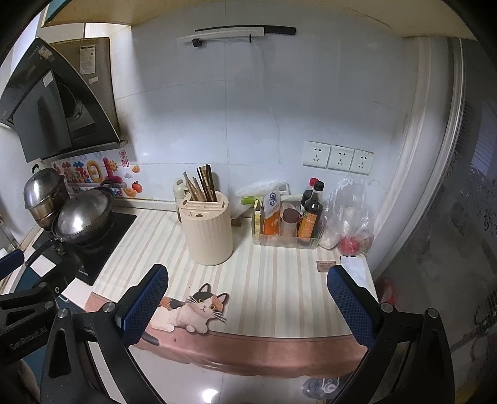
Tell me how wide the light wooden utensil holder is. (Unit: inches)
around 5.3 in
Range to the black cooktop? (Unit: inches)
around 21.8 in
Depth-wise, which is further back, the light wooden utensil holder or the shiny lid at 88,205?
the shiny lid
